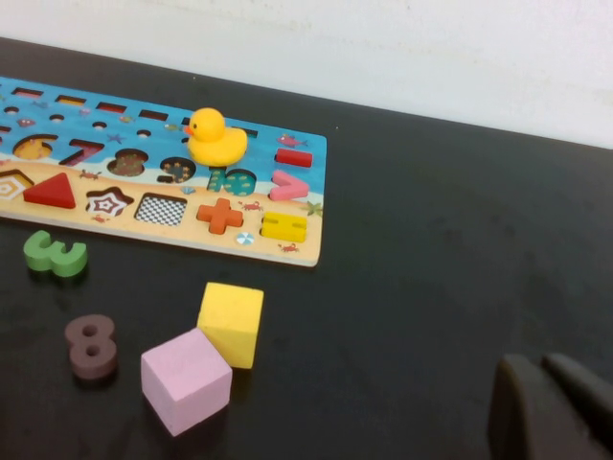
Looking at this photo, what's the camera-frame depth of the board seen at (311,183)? 0.469 m
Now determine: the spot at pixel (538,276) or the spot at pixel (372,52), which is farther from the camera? the spot at pixel (372,52)
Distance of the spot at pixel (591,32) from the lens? 0.555 m
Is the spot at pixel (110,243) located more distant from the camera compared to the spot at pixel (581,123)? no
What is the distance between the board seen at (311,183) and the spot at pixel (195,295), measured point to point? 0.151 m
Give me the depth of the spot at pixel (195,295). 0.365 m
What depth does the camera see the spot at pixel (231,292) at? 0.325 m
